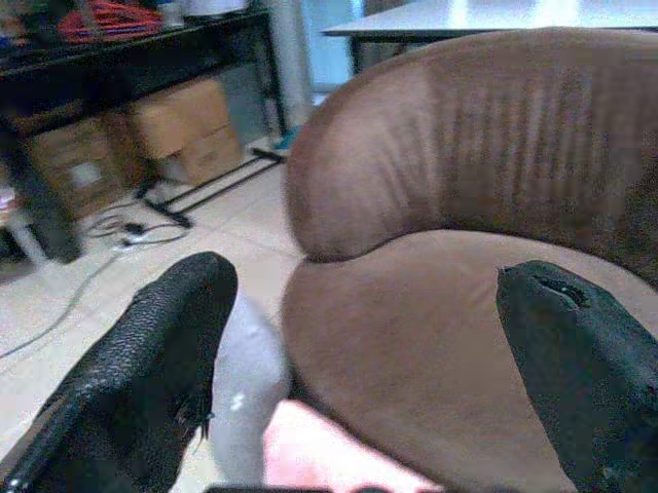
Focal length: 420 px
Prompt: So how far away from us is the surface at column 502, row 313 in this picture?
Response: 0.103 m

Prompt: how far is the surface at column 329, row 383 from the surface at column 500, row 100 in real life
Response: 0.591 m

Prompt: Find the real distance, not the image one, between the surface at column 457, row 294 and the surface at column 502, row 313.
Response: 0.603 m

